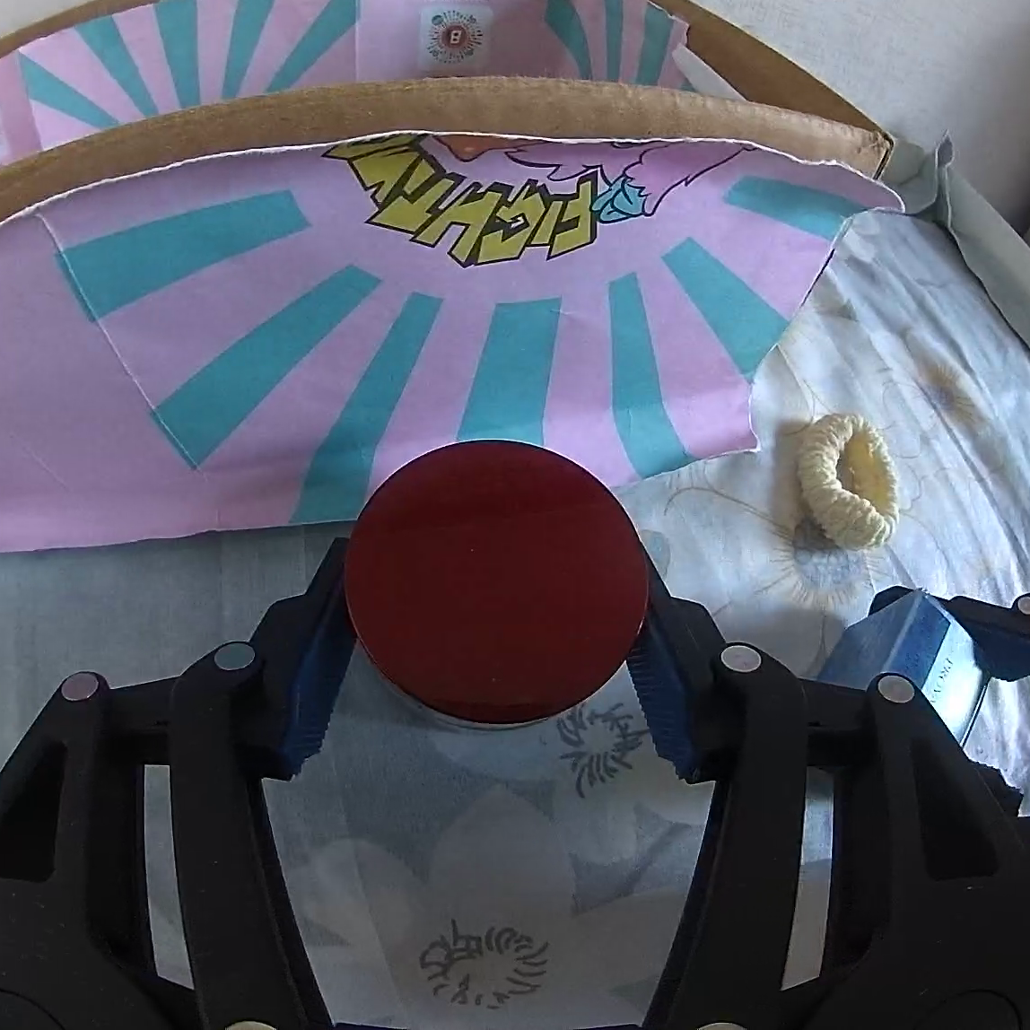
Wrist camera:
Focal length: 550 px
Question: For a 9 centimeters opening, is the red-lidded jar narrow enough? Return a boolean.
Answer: True

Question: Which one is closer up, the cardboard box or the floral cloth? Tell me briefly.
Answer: Looks like the cardboard box.

